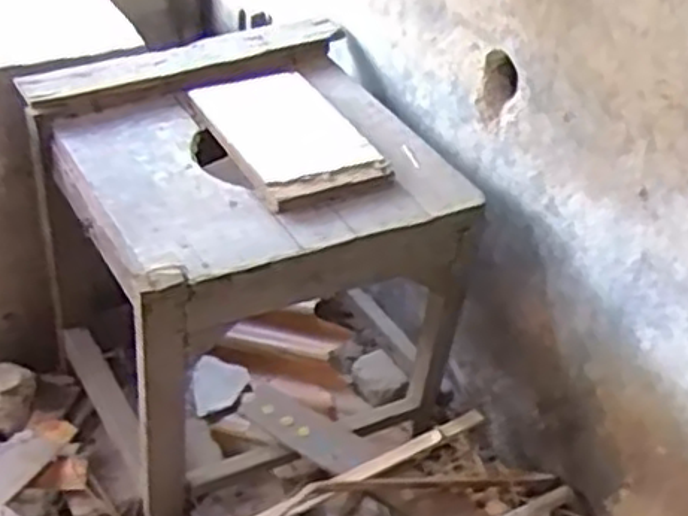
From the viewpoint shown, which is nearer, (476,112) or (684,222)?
(684,222)

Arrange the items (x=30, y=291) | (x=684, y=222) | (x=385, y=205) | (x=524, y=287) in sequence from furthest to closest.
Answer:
1. (x=30, y=291)
2. (x=524, y=287)
3. (x=385, y=205)
4. (x=684, y=222)

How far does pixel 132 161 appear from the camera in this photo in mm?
1068

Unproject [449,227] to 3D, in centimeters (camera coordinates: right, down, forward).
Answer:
(12.1, -3.5, 102.9)

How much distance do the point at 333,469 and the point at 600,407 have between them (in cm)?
34.4

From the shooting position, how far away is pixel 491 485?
3.886 feet

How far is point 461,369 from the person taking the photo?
4.283 feet

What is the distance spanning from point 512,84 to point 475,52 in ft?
0.197

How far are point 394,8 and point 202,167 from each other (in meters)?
0.344

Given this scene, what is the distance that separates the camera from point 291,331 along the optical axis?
4.616 ft

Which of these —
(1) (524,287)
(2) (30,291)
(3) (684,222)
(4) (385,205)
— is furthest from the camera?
(2) (30,291)

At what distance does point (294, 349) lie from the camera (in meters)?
1.410

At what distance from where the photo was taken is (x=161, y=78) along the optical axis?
1.154 m

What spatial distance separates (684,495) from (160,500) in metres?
0.620

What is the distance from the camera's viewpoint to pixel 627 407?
103.0cm

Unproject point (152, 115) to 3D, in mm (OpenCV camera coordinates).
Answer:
(-234, -175, 1123)

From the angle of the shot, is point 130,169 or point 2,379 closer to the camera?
point 130,169

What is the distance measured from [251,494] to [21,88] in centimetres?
57.7

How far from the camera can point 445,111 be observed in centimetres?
116.8

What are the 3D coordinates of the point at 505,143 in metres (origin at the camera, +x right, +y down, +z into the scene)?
(0.194, -0.137, 1.081)

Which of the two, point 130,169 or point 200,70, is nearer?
point 130,169

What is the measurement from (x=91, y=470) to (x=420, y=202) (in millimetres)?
541

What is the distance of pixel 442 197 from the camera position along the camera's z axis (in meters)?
1.069
